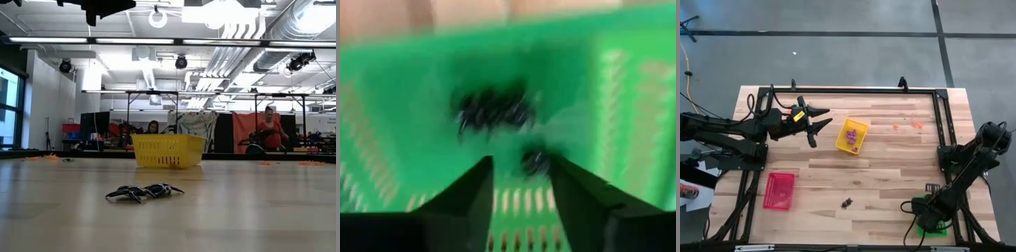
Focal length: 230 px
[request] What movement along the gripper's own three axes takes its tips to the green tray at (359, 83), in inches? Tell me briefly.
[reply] 3.5 inches to the left, 1.3 inches up and 1.0 inches forward, relative to the hand.
